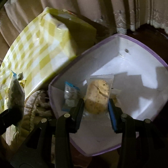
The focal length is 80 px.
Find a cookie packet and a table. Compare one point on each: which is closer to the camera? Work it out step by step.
Cookie packet: pixel (98, 95), depth ≈ 11.7 cm
Table: pixel (34, 54), depth ≈ 31.2 cm
Depths: 11.7 < 31.2
Answer: cookie packet
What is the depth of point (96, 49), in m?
0.237
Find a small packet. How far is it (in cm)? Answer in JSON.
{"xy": [70, 95], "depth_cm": 24.2}
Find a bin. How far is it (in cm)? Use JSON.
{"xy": [131, 72], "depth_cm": 28.4}
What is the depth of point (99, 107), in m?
0.110
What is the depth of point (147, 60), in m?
0.214
